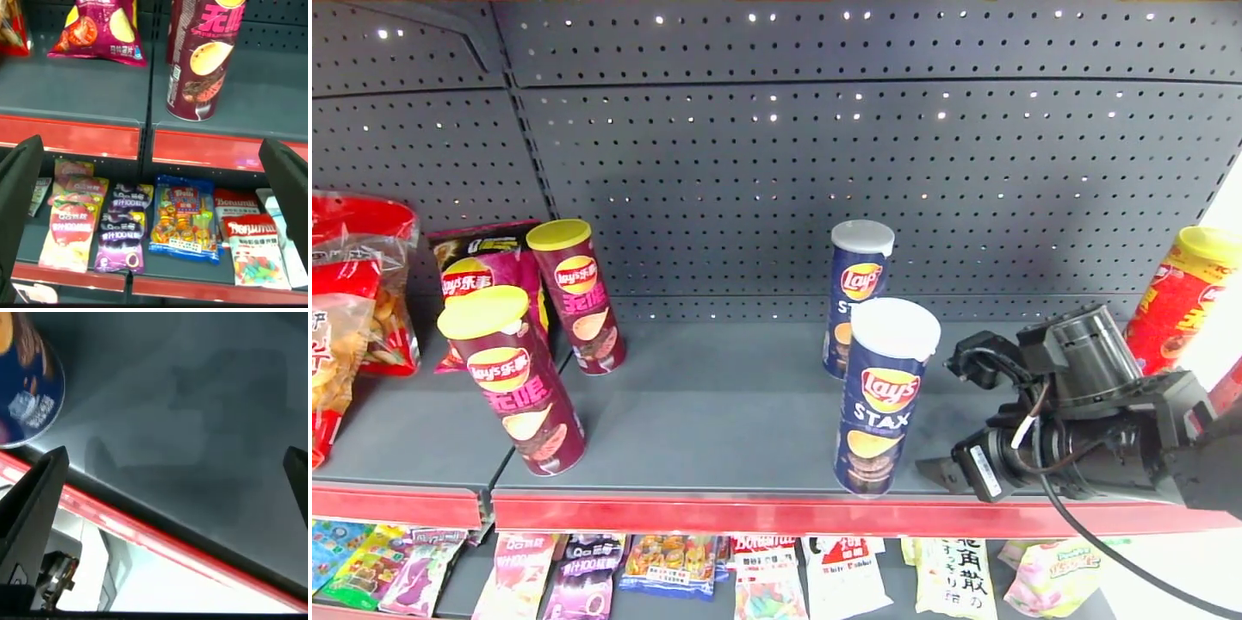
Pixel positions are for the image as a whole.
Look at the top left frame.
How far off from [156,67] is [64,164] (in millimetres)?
438

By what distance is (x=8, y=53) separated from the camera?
45.6 cm

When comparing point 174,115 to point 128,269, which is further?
point 128,269

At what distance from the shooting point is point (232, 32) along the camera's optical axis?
0.294m

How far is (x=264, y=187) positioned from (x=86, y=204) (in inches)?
19.85

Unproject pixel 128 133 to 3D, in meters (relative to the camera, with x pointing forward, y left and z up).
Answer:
(0.332, 0.031, 0.024)

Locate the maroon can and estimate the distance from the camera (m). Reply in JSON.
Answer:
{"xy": [202, 59], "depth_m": 0.305}

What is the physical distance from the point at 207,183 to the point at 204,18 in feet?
1.819

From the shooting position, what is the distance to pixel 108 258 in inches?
23.82

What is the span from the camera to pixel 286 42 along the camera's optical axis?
1.851 feet

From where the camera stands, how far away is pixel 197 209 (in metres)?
0.712

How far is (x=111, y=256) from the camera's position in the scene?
0.610m

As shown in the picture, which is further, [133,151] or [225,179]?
[225,179]

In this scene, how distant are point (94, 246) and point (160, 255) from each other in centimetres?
15.3

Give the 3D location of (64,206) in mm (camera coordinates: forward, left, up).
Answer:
(663, 219, -130)

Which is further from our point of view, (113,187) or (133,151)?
(113,187)

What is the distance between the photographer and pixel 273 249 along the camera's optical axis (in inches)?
25.89

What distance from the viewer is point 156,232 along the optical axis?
0.648 metres
